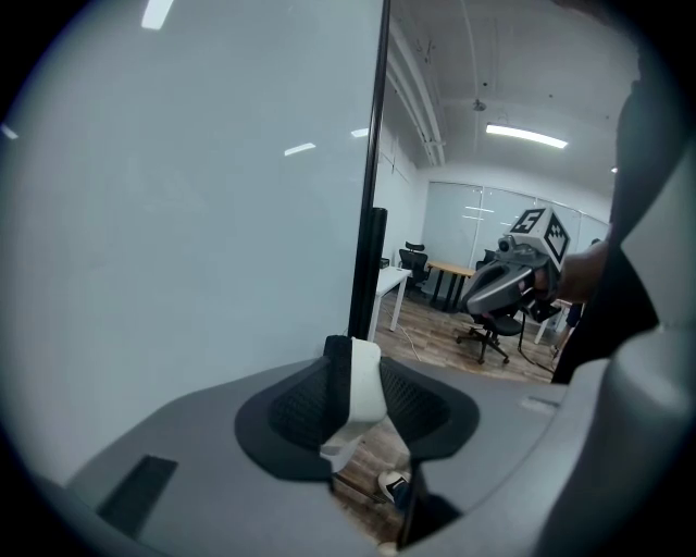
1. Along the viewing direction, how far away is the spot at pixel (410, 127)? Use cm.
212.2 cm.
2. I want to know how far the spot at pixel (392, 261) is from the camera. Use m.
2.723 m.
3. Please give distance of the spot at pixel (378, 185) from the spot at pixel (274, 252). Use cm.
221.3 cm.
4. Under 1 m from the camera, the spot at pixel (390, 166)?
No.
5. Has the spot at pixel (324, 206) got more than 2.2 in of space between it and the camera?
Yes.
